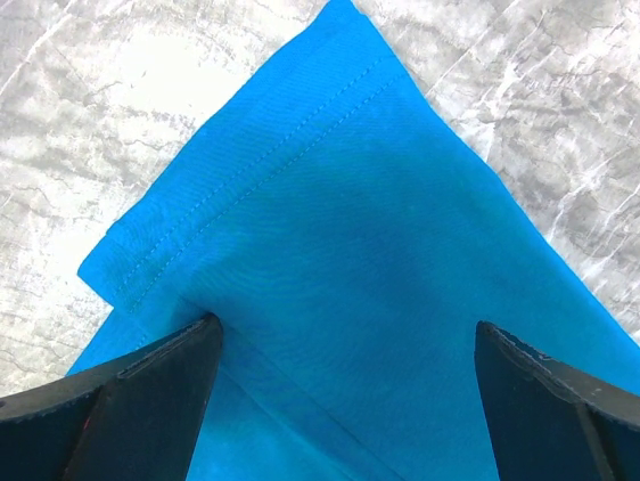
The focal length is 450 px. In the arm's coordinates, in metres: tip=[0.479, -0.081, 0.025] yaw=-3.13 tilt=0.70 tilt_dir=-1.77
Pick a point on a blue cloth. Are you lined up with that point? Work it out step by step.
Blue cloth: at (325, 217)
Going straight down, the gripper lands at: (342, 322)
Error right in the image: about -0.006 m
Error up in the image: about 0.037 m
Image right, in the arm's axes = (cos(yaw), sin(yaw)) = (cos(-3.13), sin(-3.13)) = (-1.000, -0.012)
Image up, in the arm's axes = (-sin(yaw), cos(yaw)) = (0.012, -1.000)
Move = error right * image right + error up * image up = -0.006 * (-1.000, -0.012) + 0.037 * (0.012, -1.000) = (0.006, -0.037) m
Goal = tip + move = (0.479, -0.081) + (0.006, -0.037) = (0.485, -0.118) m
Distance to move = sqrt(0.006^2 + (-0.037)^2) = 0.037 m
Lined up (within 0.02 m)? 0.037 >= 0.02, so no
